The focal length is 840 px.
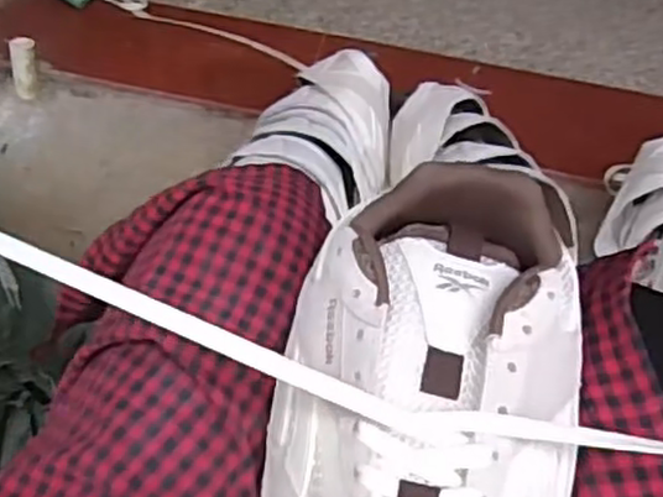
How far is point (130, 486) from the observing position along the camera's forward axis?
1.195ft

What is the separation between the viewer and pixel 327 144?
2.846ft

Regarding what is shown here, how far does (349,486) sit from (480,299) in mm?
95

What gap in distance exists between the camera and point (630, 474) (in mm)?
382

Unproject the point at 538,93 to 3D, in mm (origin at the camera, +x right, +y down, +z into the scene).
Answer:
(273, -210, 1143)

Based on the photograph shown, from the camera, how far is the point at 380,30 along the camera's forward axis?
118.7 cm

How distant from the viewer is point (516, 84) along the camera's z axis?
1.140m

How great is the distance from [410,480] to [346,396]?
39mm

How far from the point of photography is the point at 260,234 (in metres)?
0.420

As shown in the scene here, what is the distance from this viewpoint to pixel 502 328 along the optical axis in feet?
1.164

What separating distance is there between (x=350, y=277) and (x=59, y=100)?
2.602 feet

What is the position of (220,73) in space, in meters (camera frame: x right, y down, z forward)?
(-0.152, -0.239, 1.116)

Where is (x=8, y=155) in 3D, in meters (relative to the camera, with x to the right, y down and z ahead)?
(-0.390, -0.112, 0.970)

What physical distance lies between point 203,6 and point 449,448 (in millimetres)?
993

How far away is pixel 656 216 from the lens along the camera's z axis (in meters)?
0.881

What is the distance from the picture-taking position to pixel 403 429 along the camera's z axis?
0.339m
